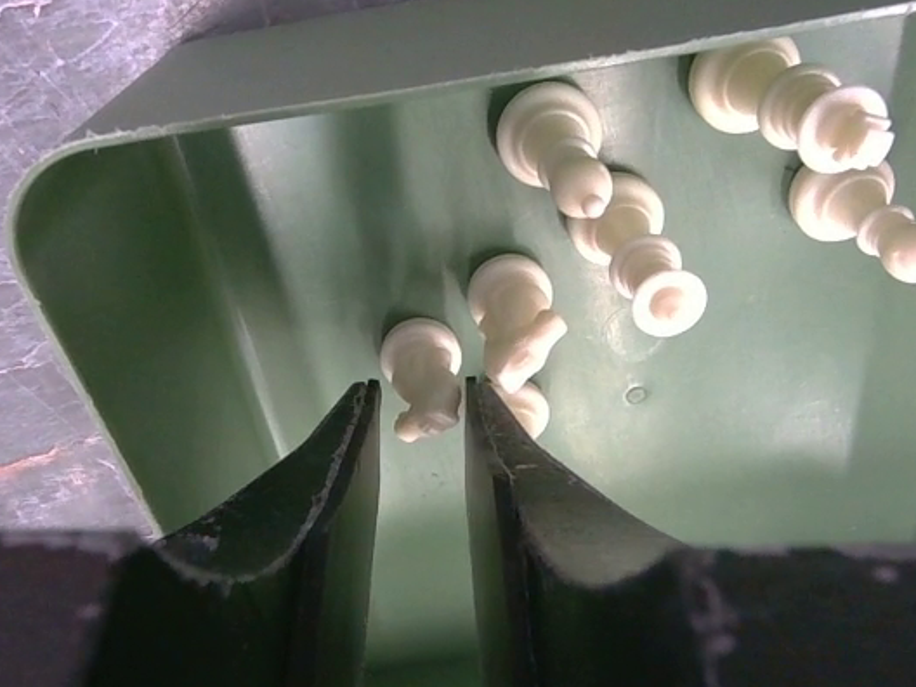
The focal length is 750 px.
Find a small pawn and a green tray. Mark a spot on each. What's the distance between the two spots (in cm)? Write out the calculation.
Small pawn: pixel (420, 354), depth: about 16.0 cm
Green tray: pixel (273, 209), depth: about 15.0 cm
Offset across the image: about 4.2 cm
Depth offset = 16.0 - 15.0 = 1.0 cm
Total distance = sqrt(offset across the image^2 + depth offset^2) = sqrt(4.2^2 + 1.0^2) = 4.3 cm
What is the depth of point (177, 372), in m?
0.130
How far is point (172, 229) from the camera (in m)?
0.137
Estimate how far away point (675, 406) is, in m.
0.183
